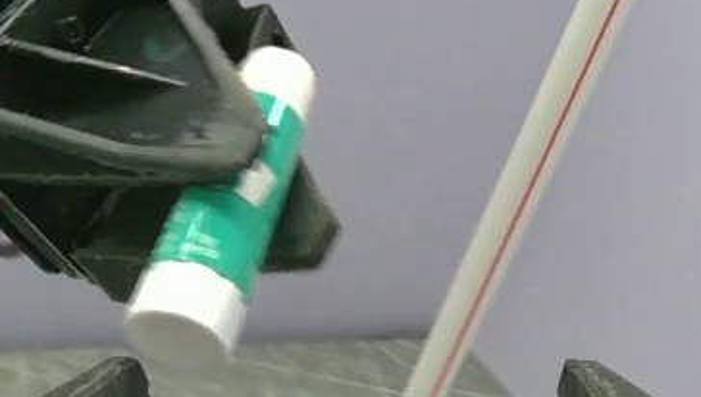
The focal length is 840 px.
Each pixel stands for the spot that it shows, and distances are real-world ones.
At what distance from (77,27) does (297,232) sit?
83mm

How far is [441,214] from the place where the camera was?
962mm

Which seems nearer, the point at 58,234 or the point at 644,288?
the point at 58,234

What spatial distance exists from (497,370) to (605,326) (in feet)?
0.574

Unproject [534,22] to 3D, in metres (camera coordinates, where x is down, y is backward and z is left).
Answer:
(-0.181, -0.883, -0.192)

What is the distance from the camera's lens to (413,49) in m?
0.829

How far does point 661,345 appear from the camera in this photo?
806 mm

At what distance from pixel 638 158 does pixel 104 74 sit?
0.758 metres

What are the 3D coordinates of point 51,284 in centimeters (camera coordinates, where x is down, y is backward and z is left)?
(7.9, -76.7, 27.2)

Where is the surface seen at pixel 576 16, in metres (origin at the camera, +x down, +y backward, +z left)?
(-0.091, -0.428, -0.115)

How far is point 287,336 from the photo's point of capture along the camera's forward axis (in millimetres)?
940

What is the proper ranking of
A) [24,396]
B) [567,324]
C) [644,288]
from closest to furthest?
[24,396]
[644,288]
[567,324]

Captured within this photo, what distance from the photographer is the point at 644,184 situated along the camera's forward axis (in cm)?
84.9

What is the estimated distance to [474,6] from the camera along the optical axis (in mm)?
837

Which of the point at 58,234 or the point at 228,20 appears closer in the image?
the point at 58,234

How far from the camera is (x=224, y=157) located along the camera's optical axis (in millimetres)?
155

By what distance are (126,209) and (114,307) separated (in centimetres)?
62.6

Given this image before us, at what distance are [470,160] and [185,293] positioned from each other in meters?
0.816

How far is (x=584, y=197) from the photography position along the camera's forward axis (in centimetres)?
91.5

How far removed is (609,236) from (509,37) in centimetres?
23.4

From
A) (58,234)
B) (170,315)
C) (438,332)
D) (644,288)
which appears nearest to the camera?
(170,315)

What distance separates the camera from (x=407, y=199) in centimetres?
92.6

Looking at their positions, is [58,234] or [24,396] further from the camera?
[24,396]
